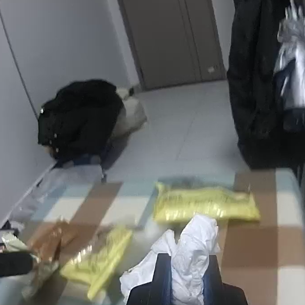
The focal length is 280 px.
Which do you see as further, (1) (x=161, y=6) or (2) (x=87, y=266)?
(1) (x=161, y=6)

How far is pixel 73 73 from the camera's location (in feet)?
6.184

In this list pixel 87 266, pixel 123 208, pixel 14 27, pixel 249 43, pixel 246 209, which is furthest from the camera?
pixel 14 27

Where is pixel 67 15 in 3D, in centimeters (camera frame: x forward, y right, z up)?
(182.5, -65.8, 104.5)

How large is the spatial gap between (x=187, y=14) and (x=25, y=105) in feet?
5.530

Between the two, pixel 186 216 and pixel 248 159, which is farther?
pixel 248 159

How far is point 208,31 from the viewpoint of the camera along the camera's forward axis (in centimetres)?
235.4

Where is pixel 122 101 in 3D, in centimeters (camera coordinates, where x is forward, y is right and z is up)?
(163.4, -18.2, 30.4)

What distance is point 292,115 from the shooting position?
44.4cm

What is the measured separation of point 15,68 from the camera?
4.485 ft

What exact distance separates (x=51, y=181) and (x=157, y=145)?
643 mm

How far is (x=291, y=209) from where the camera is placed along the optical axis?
317mm

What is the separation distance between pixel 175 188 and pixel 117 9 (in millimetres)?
2557

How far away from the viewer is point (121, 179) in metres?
1.382

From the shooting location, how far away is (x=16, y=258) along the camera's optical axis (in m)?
0.172

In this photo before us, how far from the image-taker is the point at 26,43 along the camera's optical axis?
144.7 centimetres

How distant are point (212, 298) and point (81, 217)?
1.273 feet

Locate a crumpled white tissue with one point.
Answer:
[194,262]
